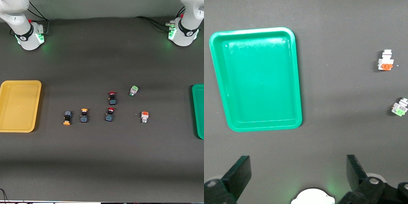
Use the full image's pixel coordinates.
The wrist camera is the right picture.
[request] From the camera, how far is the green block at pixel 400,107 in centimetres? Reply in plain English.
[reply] Estimated at 56.5 centimeters.
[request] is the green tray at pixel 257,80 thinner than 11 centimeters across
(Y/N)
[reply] N.
